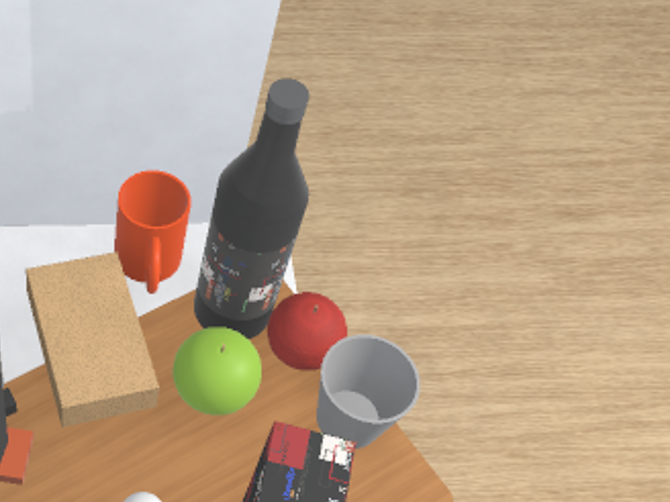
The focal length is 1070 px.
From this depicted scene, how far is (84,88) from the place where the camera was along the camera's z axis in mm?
1216

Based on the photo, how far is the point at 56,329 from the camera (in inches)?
36.86

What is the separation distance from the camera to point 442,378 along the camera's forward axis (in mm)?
1790

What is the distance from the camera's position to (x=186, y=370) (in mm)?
921

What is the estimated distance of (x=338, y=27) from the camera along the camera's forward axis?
221.1cm

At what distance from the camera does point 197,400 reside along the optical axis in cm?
92.5

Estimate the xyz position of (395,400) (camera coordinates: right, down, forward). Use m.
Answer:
(0.053, 0.135, 0.973)

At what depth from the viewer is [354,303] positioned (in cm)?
183.8

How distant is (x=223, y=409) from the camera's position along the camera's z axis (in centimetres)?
93.0

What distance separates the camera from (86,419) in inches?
36.62
